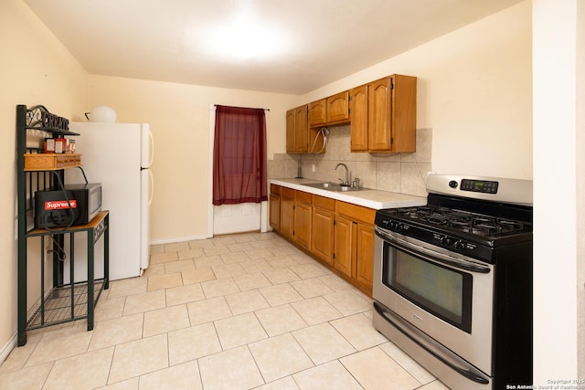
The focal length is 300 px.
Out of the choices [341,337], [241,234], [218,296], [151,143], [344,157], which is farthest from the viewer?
[241,234]

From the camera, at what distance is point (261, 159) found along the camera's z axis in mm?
4867

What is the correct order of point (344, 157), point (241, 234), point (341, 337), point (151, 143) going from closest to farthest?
point (341, 337)
point (151, 143)
point (344, 157)
point (241, 234)

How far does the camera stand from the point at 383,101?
289 centimetres

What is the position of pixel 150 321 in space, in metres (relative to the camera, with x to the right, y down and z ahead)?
(-1.10, 0.98, 2.35)

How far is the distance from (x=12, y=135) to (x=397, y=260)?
266 centimetres

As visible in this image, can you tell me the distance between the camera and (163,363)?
1.88 meters

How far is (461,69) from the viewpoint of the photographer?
2521 mm

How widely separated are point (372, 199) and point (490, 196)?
88 cm

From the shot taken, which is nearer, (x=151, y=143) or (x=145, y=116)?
(x=151, y=143)

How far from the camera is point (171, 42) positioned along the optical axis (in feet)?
9.38

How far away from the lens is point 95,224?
235 cm

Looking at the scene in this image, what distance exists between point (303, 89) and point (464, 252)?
378 centimetres

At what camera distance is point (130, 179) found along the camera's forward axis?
3.07 metres

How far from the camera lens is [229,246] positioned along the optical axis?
4.37m

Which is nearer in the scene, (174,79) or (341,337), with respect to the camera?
(341,337)

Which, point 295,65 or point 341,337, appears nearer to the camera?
point 341,337

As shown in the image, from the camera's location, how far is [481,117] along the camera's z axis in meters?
2.38

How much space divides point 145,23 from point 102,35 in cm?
56

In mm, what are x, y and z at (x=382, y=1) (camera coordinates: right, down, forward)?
(619, -1331, 2088)

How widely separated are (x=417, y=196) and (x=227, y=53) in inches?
94.5

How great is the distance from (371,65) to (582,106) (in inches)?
101

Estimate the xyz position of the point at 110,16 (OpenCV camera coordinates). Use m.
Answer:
(-1.42, -1.39, 2.37)
